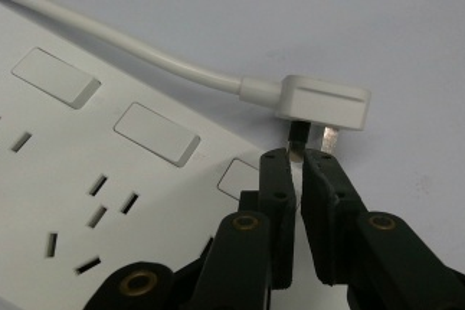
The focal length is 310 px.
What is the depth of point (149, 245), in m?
0.106
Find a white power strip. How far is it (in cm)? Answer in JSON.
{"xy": [88, 202], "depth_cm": 10.7}
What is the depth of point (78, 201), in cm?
10.6
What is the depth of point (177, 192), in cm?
11.2
